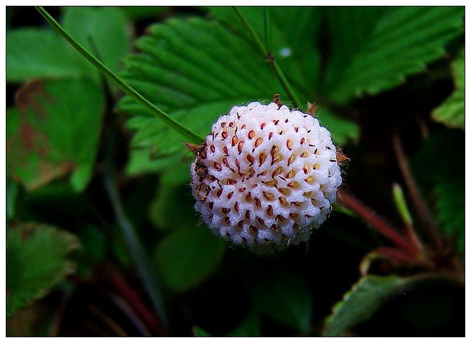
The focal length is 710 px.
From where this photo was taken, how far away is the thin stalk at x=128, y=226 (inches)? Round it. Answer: ~4in.
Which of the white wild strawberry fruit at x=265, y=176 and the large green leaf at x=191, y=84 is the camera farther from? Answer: The large green leaf.
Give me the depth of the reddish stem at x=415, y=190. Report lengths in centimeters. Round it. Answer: ~9cm.
